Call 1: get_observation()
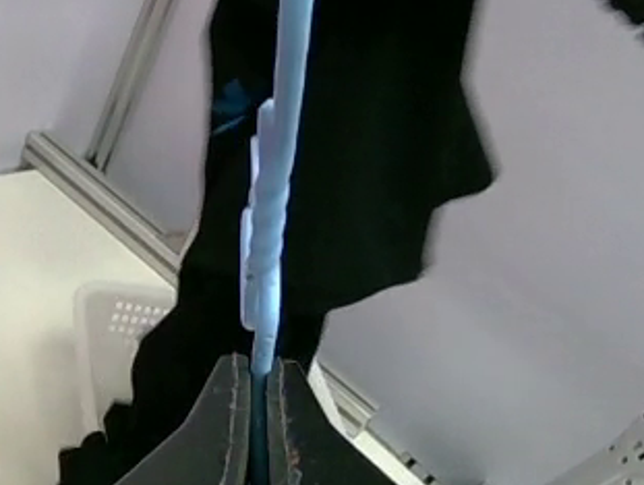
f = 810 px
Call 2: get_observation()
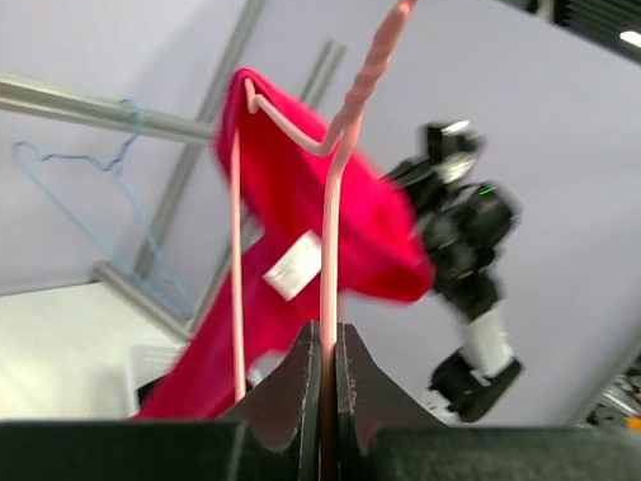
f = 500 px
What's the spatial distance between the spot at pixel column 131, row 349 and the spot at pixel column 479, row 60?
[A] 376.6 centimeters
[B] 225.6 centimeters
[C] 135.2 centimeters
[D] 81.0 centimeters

[D]

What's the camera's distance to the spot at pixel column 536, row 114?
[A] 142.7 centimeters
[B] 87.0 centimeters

[B]

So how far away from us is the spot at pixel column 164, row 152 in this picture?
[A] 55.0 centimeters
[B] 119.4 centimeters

[B]

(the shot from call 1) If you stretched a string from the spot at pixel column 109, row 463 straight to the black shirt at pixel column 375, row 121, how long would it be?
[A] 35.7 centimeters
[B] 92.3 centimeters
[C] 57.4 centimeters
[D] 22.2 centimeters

[A]

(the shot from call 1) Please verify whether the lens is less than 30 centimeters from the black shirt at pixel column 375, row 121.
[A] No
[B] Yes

[A]

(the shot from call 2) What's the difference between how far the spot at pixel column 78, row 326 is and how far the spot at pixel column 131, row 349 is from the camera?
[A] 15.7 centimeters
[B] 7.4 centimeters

[A]

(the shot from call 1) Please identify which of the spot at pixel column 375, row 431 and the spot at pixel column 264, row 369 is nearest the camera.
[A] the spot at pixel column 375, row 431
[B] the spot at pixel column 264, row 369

[B]

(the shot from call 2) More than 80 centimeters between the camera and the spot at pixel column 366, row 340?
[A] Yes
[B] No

[A]

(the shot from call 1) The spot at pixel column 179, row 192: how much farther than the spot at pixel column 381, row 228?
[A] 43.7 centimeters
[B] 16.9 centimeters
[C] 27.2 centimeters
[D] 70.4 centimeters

[D]

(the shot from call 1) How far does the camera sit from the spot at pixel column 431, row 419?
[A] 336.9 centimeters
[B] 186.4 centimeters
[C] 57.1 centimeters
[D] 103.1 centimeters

[D]

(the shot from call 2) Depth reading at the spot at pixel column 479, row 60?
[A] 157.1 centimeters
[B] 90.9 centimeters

[B]

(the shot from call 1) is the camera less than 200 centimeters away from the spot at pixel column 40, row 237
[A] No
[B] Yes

[B]

